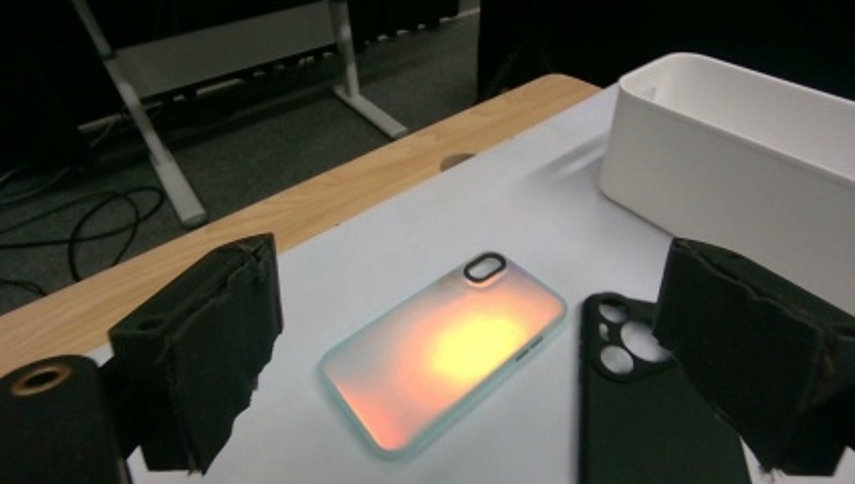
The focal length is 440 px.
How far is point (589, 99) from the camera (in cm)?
49.0
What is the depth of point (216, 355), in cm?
7.0
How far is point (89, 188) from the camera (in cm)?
145.6
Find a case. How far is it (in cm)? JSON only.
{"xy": [444, 361], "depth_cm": 25.8}
